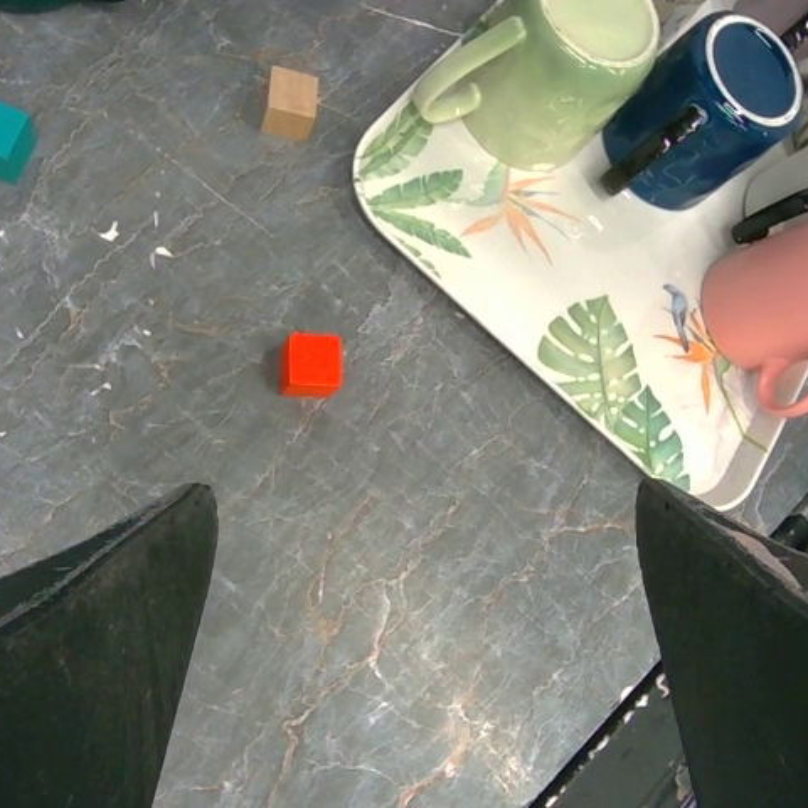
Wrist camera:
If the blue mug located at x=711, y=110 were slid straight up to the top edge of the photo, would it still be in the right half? Yes.
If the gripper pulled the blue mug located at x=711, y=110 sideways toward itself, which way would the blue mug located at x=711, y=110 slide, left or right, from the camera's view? Left.
